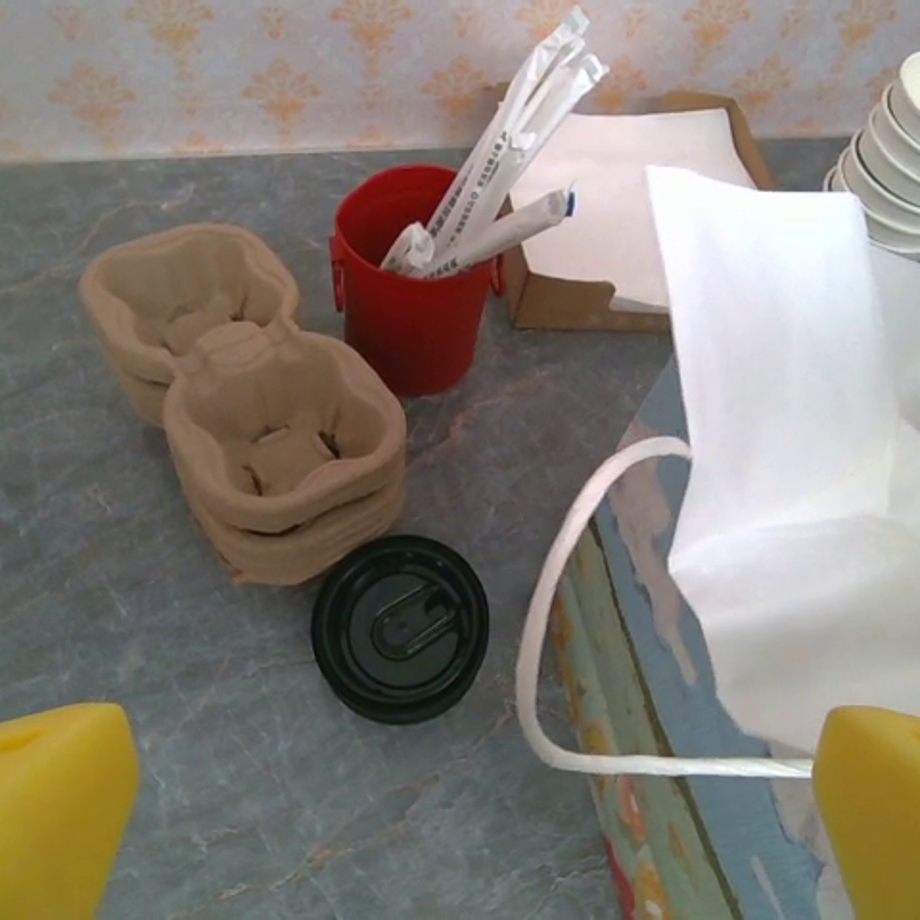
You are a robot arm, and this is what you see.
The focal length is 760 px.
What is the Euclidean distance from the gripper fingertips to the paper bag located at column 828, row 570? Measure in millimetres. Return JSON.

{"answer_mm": 130}

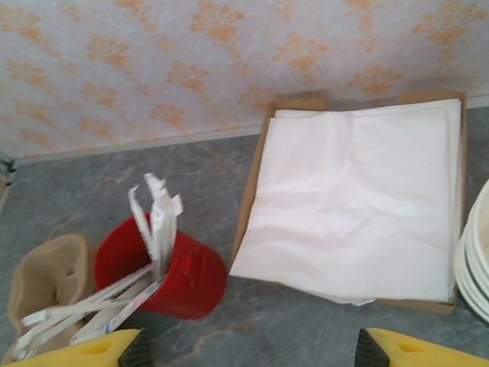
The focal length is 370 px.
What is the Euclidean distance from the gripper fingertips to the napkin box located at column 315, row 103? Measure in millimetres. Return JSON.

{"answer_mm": 375}

